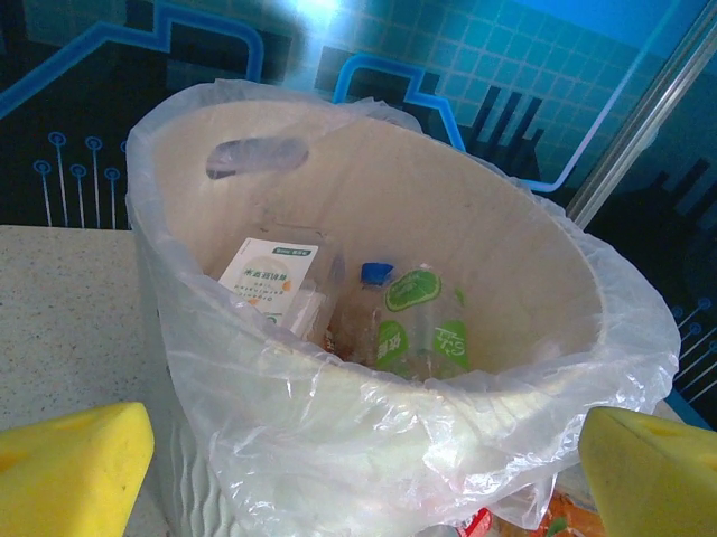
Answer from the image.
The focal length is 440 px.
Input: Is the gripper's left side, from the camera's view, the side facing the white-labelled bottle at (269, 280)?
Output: yes
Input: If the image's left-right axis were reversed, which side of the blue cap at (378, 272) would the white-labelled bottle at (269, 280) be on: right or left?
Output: right
